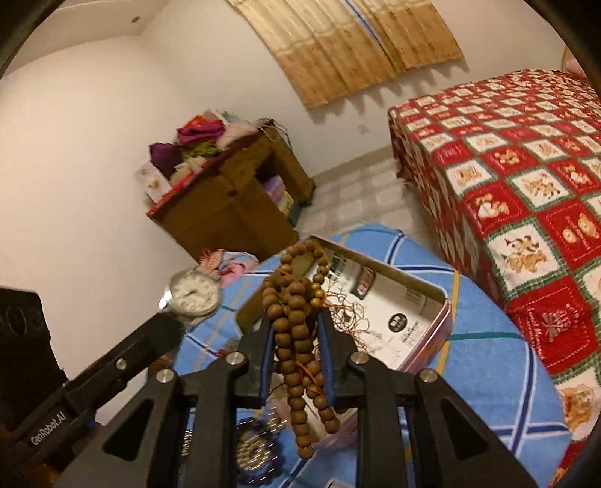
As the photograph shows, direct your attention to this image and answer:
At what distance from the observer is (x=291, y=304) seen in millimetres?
112

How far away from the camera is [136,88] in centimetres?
118.3

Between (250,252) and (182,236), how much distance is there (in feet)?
1.543

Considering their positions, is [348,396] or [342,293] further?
[342,293]

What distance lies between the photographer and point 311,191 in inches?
81.16

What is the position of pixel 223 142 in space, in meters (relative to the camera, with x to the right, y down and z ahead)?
(-0.458, -0.744, 1.323)

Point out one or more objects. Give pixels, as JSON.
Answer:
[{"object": "tin", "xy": [443, 304]}]

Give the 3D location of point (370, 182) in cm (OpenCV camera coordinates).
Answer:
(61.3, -58.6, 170.0)

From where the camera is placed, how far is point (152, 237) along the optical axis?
1.235m

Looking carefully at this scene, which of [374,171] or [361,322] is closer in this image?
[361,322]

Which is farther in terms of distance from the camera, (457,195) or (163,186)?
(163,186)

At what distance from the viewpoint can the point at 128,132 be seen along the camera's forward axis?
44.80 inches

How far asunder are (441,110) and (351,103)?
1315mm

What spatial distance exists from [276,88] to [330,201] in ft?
3.650

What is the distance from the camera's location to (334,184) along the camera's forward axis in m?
2.021

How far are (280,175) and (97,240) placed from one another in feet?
4.624

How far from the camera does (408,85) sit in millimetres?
1321

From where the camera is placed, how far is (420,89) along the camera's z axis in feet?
4.309
